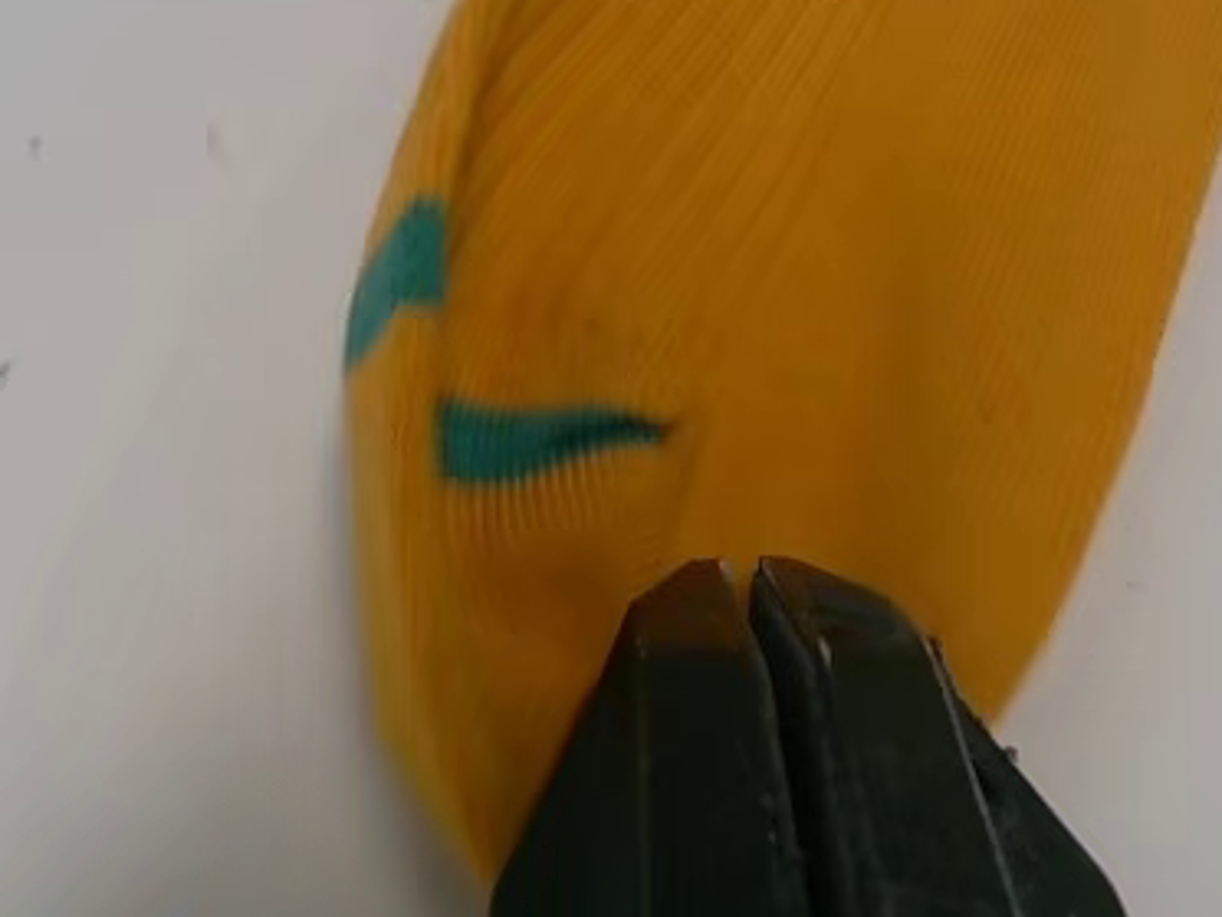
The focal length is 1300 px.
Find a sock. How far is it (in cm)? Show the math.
Position in the image: (806, 149)
Endpoints: (434, 54), (1147, 375)
Apparent size = √((1147 − 434)² + (375 − 54)²) = 782 px
Physical size ≈ 7.1 cm
Depth = focal length × physical size ÷ apparent size = 1300 × 7.1 ÷ 782 = 11.8 cm
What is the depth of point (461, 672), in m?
0.089
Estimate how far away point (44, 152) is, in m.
0.130
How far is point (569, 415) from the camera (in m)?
0.102
